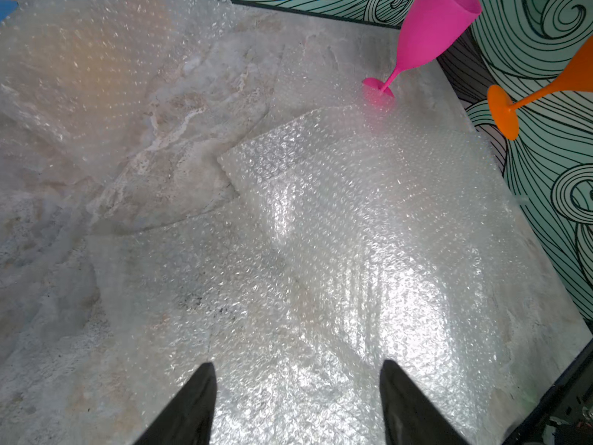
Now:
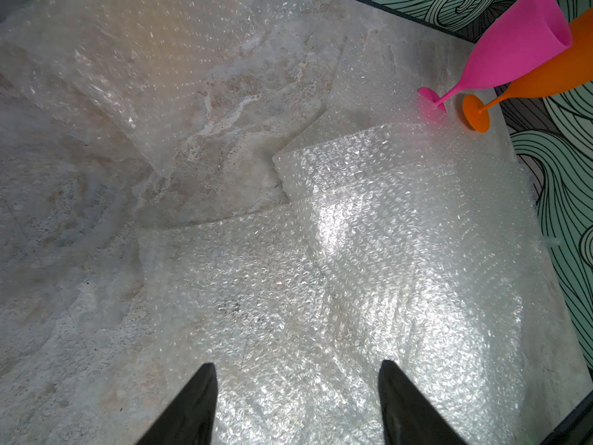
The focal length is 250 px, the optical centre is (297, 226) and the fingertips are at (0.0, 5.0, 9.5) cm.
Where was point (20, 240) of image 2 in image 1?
out of view
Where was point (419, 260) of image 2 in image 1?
[363, 227]
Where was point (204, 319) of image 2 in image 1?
[164, 315]
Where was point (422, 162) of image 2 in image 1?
[354, 137]
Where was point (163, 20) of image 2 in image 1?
[87, 51]
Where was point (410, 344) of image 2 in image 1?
[369, 309]
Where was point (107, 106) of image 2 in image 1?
[38, 127]
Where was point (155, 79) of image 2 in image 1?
[85, 101]
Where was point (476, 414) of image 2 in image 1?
[445, 366]
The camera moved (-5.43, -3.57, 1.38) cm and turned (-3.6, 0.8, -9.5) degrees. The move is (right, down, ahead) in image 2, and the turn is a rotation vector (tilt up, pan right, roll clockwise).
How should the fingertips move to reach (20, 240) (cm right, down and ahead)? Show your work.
Same point in image 1: out of view, so can't triangulate
Depth by eye ≈ 18.5 cm
Right of the camera = (x - centre x) * depth / focal length = (20 - 297) * 18.5 / 250 = -20.5 cm
Down from the camera = (y - centre y) * depth / focal length = (240 - 226) * 18.5 / 250 = 1.0 cm
Offset = (right, down, depth) - fingertips = (-20.5, 1.0, 18.5) - (0.0, 5.0, 9.5) = (-20.5, -4.0, 9.0) cm
Would the fingertips close on that exact spot? no
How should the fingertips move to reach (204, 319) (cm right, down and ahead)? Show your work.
Same point in image 1: (164, 315)
Lens distortion: small
Corrected for the turn = (164, 315) rotated by (3.6, -0.8, 9.5) degrees = (150, 275)
Disparity in x = 150 - 204 = -54 px
Pixels from centre = 150 - 297 = -147 px
Depth = (focal length * move right - pixels from centre * move ahead) / disparity = (250 * (-5.43) - (-147) * 1.38) / (-54) = (-1357.5 - (-202.86)) / (-54) = -1154.64 / (-54) = 21.4 cm
Right of the camera ≈ -8.1 cm
Down from the camera ≈ 7.5 cm
Offset = (right, down, depth) - fingertips = (-8.1, 7.5, 21.4) - (0.0, 5.0, 9.5) = (-8.1, 2.5, 11.9) cm
Would the fingertips close on that exact spot? no
